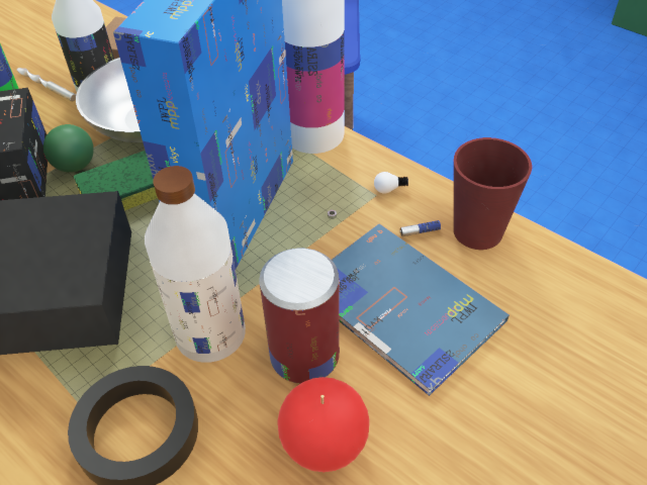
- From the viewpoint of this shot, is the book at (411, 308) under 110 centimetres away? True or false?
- true
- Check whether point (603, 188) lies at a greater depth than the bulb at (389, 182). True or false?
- true
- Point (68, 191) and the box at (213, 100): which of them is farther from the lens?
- Looks like point (68, 191).
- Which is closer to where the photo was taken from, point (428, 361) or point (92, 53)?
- Point (428, 361) is nearer.
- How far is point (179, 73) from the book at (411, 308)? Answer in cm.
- Around 31.7 centimetres, point to point.
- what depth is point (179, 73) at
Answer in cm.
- It's 53.3 centimetres away.
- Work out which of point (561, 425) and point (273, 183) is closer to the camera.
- Pretty sure it's point (561, 425).
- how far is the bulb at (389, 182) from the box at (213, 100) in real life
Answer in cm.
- About 26.9 centimetres.
